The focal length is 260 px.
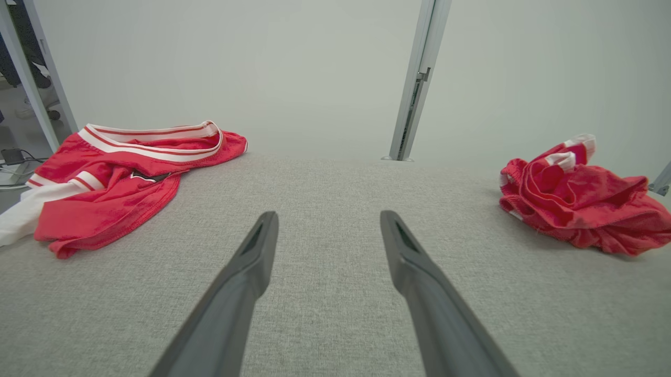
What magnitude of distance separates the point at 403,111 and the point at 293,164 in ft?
1.576

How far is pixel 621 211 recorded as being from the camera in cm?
24.9

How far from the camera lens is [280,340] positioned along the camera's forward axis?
0.582ft

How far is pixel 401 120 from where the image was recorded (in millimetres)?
776

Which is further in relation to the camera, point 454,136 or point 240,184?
point 454,136

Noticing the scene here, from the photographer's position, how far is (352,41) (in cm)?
66.0

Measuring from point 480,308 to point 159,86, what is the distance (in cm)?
90.2

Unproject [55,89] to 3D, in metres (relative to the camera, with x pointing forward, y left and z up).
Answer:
(0.696, 0.816, 0.320)

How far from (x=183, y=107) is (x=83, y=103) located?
0.306 meters

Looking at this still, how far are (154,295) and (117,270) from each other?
0.166 feet

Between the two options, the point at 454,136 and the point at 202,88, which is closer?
the point at 202,88

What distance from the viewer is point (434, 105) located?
0.748 metres

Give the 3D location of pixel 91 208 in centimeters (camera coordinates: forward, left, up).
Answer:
(24.0, 23.7, -0.9)

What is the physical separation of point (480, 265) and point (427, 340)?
0.723 feet

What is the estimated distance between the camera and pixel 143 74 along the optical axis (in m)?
0.694

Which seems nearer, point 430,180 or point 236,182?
point 236,182

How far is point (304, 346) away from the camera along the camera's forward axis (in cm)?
17.5

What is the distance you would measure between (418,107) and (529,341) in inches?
27.07

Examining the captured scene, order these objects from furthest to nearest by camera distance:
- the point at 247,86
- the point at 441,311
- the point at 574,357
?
1. the point at 247,86
2. the point at 574,357
3. the point at 441,311

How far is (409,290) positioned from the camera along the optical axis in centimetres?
7.5

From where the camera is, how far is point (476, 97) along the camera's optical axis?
733 mm

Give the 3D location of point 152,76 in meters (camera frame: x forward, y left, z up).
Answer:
(0.698, 0.511, 0.346)

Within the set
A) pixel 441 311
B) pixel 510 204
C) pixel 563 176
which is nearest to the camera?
pixel 441 311
